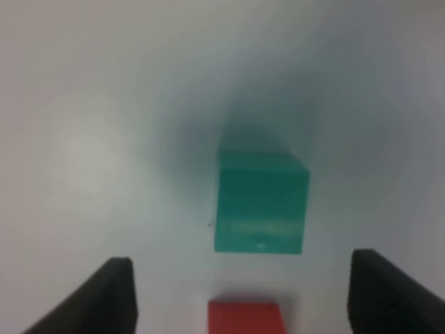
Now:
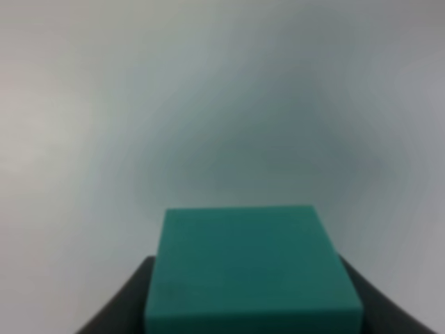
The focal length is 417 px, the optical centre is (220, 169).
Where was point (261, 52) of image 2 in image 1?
[226, 33]
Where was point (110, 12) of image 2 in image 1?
[63, 63]
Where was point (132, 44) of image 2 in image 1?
[96, 84]
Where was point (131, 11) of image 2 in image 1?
[81, 53]
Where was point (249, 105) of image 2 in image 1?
[237, 92]
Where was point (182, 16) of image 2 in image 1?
[131, 34]
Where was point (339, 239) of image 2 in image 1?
[398, 190]
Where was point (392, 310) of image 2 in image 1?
on the gripper
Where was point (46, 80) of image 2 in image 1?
[35, 152]
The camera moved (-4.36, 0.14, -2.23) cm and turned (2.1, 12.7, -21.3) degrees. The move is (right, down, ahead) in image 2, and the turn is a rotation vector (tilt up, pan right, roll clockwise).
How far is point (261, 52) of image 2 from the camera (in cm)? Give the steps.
In image 1: (226, 33)
Lens distortion: small
Without the rotation = (226, 33) rotated by (-2.1, -12.7, 21.3) degrees = (182, 43)
Shift in x = 182 - 261 = -79 px
Pixels from centre = 182 - 220 = -38 px
Depth = (focal length * move right - pixels from centre * move ahead) / shift = (417 * (-4.36) - (-38) * (-2.23)) / (-79) = (-1818.12 - 84.74) / (-79) = -1902.86 / (-79) = 24.1 cm
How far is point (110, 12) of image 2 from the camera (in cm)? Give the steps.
In image 1: (63, 63)
Lens distortion: small
Without the rotation = (63, 63) rotated by (-2.1, -12.7, 21.3) degrees = (5, -3)
Shift in x = 5 - 110 = -105 px
Pixels from centre = 5 - 220 = -215 px
Depth = (focal length * move right - pixels from centre * move ahead) / shift = (417 * (-4.36) - (-215) * (-2.23)) / (-105) = (-1818.12 - 479.45) / (-105) = -2297.57 / (-105) = 21.9 cm
